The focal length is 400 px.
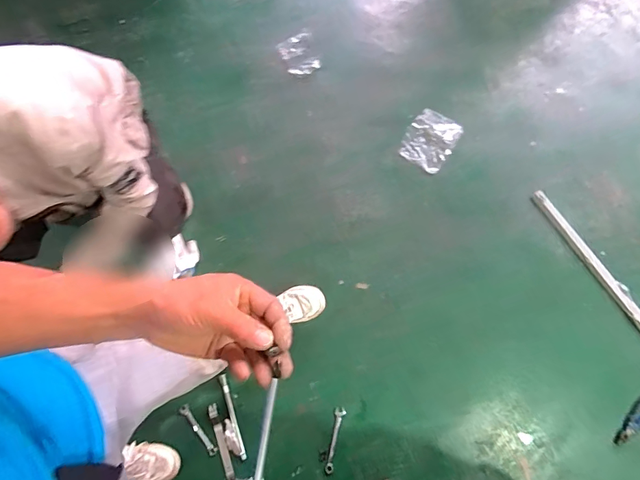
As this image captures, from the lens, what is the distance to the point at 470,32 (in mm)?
1528

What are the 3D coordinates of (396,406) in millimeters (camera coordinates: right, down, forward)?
(235, 510, 1237)

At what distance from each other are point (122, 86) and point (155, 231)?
379 millimetres

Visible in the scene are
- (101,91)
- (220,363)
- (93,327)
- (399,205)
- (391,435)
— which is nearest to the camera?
(93,327)

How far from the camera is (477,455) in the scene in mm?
1205

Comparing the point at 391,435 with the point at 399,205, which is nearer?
the point at 391,435

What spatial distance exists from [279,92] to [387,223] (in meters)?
0.612

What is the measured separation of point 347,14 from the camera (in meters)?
1.505

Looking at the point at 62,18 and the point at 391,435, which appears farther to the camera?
the point at 62,18

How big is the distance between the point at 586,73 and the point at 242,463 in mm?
1755

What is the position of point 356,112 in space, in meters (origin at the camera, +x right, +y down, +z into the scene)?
(0.130, -0.454, 1.431)

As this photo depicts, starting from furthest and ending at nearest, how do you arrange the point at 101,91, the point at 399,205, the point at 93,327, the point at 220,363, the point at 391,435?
1. the point at 399,205
2. the point at 391,435
3. the point at 101,91
4. the point at 220,363
5. the point at 93,327

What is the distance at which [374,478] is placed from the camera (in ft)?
3.920

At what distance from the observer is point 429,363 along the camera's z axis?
1254 mm

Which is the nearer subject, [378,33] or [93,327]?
[93,327]

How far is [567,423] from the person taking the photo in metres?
1.230

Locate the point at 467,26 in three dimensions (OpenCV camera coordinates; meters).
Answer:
(0.563, -0.814, 1.536)

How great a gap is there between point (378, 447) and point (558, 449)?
539 millimetres

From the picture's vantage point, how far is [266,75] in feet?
4.808

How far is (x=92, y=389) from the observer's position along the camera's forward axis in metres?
0.498

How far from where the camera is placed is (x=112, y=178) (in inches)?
32.12

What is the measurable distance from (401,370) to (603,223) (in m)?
0.834

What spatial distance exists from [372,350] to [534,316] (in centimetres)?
55.3
